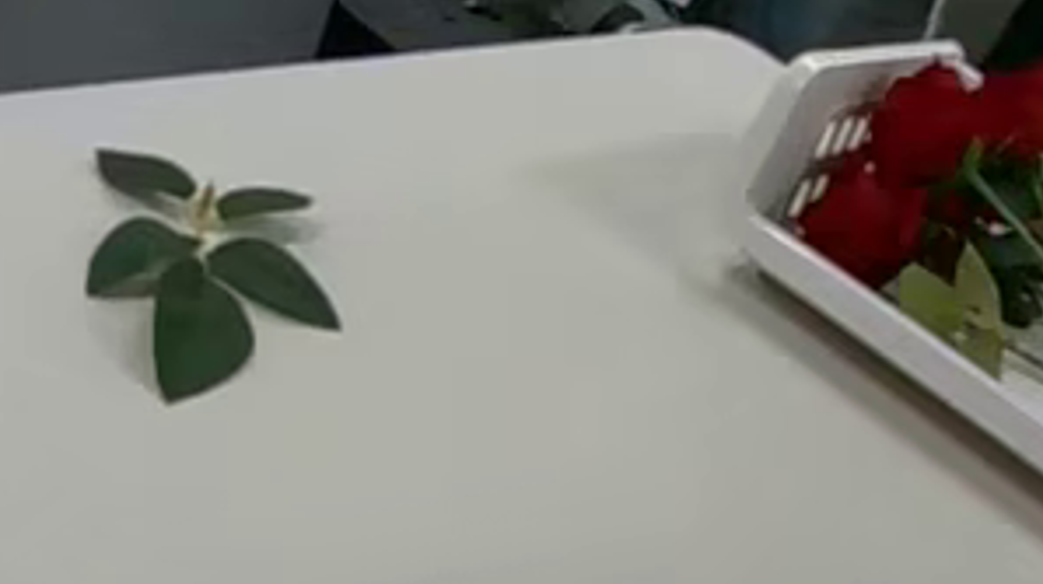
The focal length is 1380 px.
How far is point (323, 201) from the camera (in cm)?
63.3
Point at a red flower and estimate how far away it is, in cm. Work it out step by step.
Position in the image: (862, 225)
Opposite edges: (829, 187), (911, 253)
Apparent size = √((911 - 829)² + (253 - 187)²) = 105 px
True size ≈ 6.1 cm
Distance from the camera = focal length · true size / apparent size = 1380 · 6.1 / 105 = 80.2 cm
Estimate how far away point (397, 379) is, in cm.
55.0
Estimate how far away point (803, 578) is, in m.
0.573
